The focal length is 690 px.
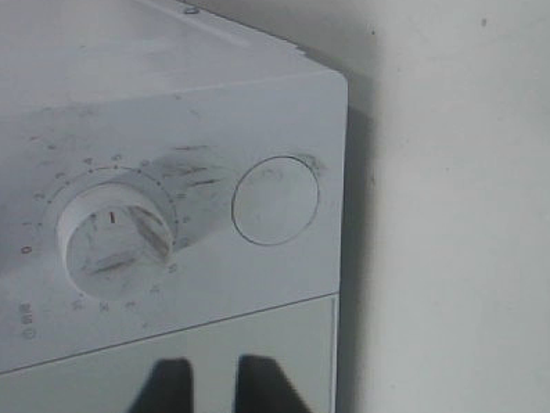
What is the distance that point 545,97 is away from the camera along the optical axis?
0.195 m

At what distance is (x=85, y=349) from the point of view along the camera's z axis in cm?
24.8

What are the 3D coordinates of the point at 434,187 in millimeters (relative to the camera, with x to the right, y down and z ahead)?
(55, -6, 247)

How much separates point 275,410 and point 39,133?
14.8 centimetres

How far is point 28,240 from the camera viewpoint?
22.3cm

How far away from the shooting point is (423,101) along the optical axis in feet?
0.802

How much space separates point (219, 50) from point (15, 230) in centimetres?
11.3

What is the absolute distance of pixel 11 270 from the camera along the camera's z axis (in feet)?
0.737

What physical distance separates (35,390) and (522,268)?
17.1 cm

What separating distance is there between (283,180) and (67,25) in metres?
0.159

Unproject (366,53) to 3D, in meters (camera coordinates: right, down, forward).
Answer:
(0.035, -0.058, 0.272)

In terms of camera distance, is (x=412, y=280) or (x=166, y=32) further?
(x=166, y=32)

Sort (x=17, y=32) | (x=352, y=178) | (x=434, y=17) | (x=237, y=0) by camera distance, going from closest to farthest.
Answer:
(x=434, y=17), (x=352, y=178), (x=17, y=32), (x=237, y=0)

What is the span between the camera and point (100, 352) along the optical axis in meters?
0.251

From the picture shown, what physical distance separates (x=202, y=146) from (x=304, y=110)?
39 mm

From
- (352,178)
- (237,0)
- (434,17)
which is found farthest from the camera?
(237,0)

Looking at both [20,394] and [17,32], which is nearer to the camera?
[20,394]

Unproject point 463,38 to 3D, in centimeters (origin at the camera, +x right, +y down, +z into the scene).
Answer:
(5.7, -5.1, 22.1)

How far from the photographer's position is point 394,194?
27.0 cm

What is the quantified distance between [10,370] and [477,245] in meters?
0.166

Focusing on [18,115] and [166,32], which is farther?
[166,32]

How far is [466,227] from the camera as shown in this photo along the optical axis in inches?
9.24

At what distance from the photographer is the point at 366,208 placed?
29.1 centimetres
